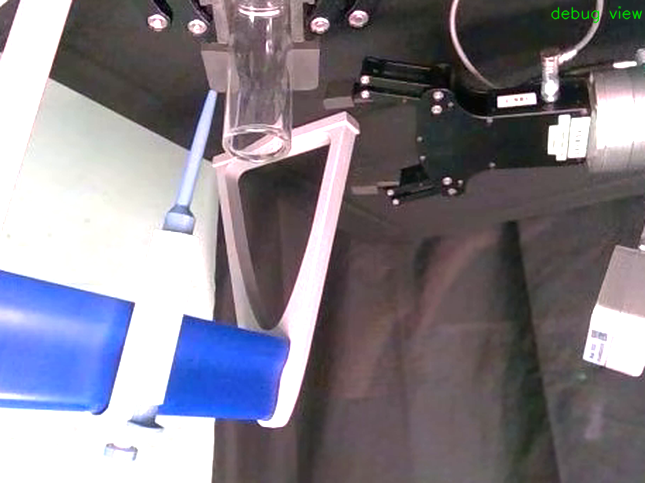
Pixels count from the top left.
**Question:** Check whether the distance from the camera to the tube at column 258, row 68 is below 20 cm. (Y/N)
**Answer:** Y.

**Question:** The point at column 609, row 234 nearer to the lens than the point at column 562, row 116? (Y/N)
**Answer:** N.

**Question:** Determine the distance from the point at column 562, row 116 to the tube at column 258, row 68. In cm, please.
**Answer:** 22.6

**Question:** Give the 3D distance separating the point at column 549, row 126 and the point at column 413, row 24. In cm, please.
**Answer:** 14.5

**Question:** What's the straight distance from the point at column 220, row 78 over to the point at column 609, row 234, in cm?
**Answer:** 66.7

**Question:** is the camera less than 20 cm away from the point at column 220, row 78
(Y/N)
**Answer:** Y.

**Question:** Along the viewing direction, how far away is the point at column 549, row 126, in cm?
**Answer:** 31.7

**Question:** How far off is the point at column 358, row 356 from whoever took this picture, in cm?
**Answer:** 82.1

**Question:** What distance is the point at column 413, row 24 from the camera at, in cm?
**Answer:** 40.8

